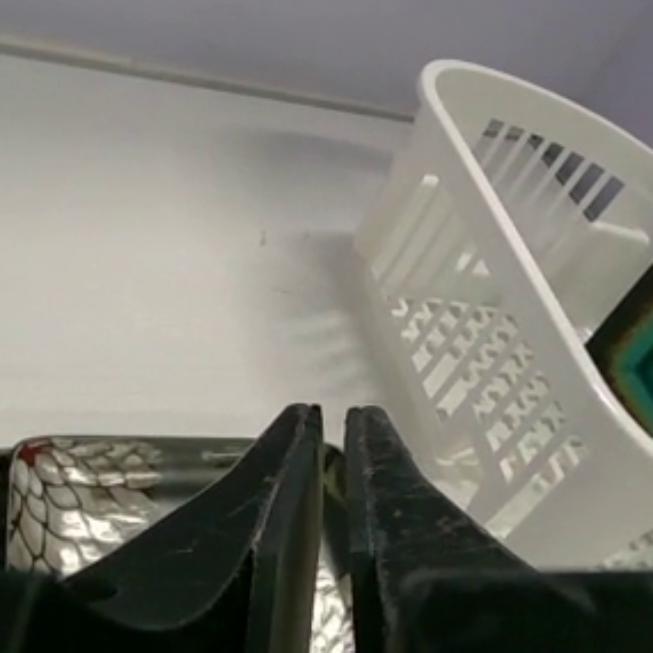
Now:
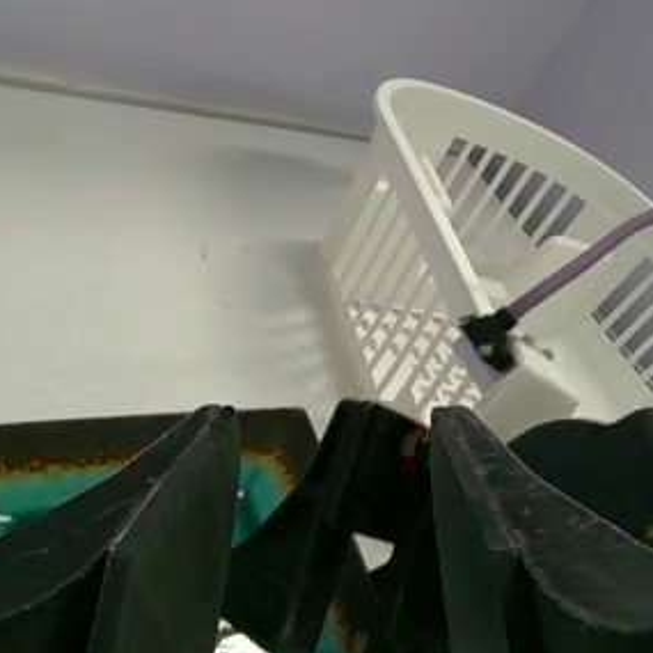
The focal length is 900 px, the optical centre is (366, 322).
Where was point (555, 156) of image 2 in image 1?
[613, 150]
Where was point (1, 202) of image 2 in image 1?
[58, 186]
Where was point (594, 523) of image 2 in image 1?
on the gripper
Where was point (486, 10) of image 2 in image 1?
out of view
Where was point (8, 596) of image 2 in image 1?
on the gripper
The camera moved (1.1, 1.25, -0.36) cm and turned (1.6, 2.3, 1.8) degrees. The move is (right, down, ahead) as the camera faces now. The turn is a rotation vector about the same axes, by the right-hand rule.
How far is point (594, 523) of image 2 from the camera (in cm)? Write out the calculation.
Match in image 1: it moves with the camera, so can't triangulate
Depth by eye ≈ 9.3 cm
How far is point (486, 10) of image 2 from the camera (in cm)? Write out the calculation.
Match in image 1: out of view, so can't triangulate
Depth by eye ≈ 96.8 cm
